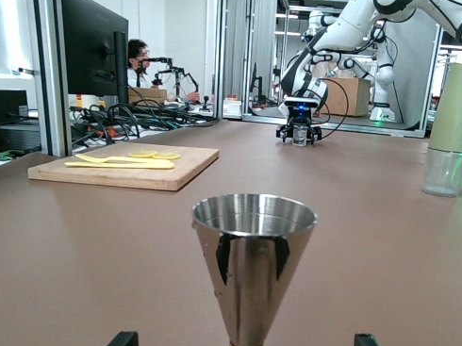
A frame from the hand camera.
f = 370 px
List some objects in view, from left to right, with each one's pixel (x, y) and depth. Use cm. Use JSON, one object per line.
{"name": "yellow plastic utensil", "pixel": [162, 164], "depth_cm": 63.2}
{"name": "wooden cutting board", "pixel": [193, 160], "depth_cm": 71.4}
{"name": "small clear glass", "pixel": [300, 132], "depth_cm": 118.3}

